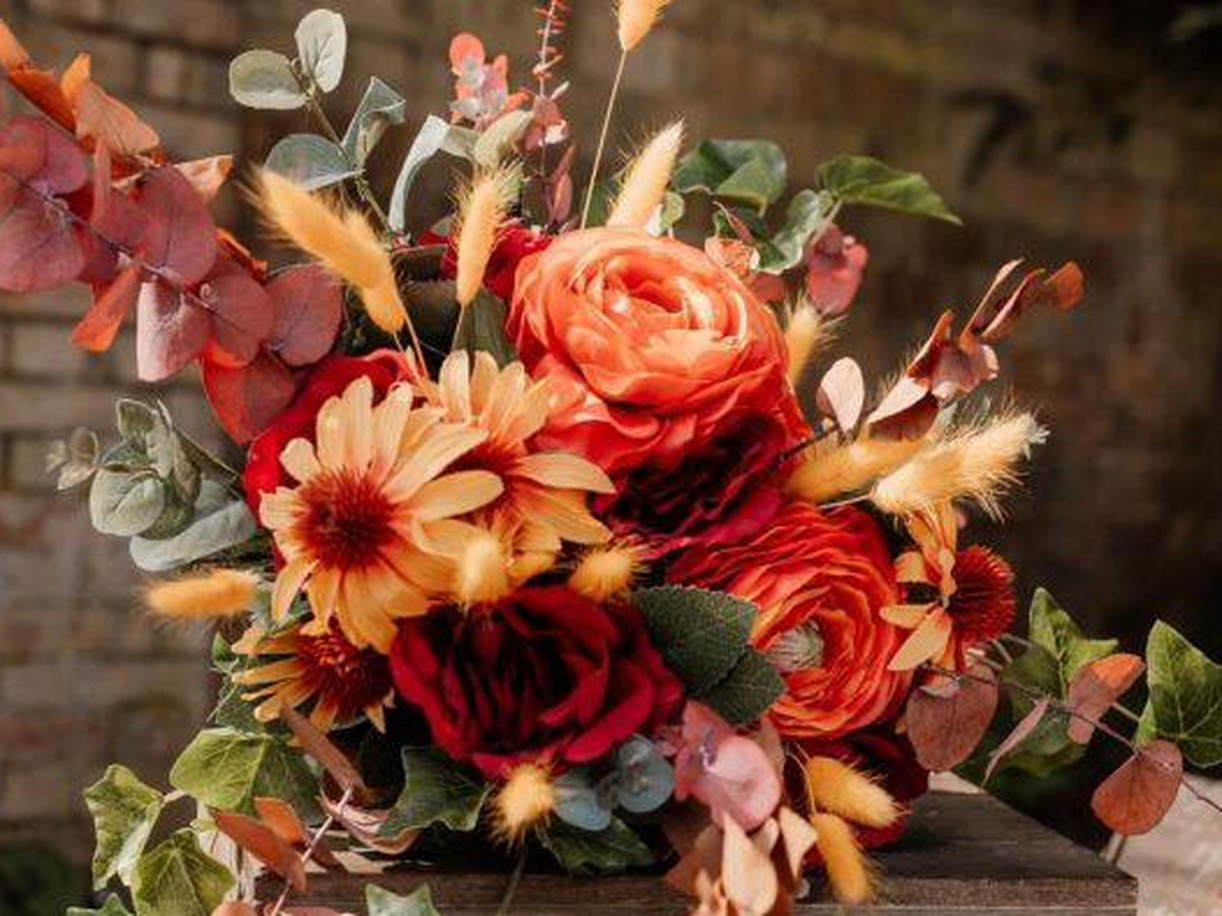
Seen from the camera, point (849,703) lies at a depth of 1011 mm.
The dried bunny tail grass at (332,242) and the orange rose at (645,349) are 114 mm apart.
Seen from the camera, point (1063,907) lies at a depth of 1068 mm.
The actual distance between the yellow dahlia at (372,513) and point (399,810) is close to 107 mm.
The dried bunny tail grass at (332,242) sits 947 mm from the camera.
